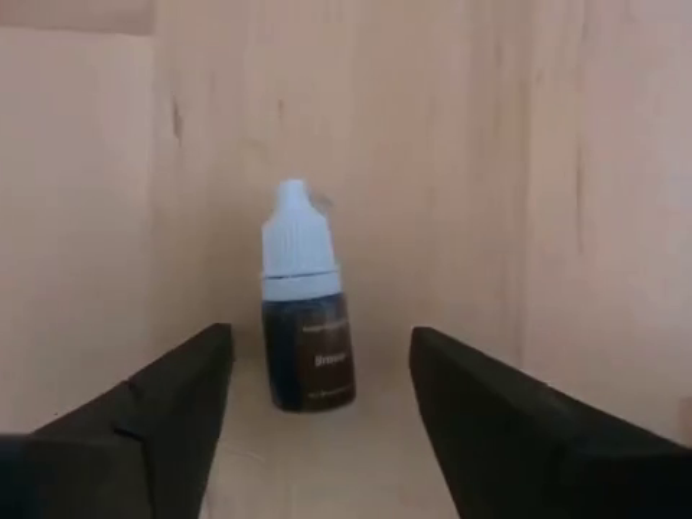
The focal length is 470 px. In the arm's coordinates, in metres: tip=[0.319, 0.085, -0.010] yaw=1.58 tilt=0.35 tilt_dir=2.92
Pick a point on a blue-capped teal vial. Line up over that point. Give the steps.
Blue-capped teal vial: pixel (306, 319)
Spot straight below the gripper: (330, 341)
Error right in the picture ≈ -0.008 m
Error up in the picture ≈ 0.008 m
Picture right, in the arm's axes = (cos(yaw), sin(yaw)) = (cos(1.58), sin(1.58)) = (-0.009, 1.000)
Picture up, in the arm's axes = (-sin(yaw), cos(yaw)) = (-1.000, -0.009)
Move = error right · picture right + error up · picture up = -0.008 · (-0.009, 1.000) + 0.008 · (-1.000, -0.009) = (-0.008, -0.008) m
Target = tip + move = (0.319, 0.085) + (-0.008, -0.008) = (0.311, 0.077) m
Length of the move = √((-0.008)² + (-0.008)²) = 0.011 m
Lined up before moving (within 0.02 m)? 0.011 < 0.02, so yes
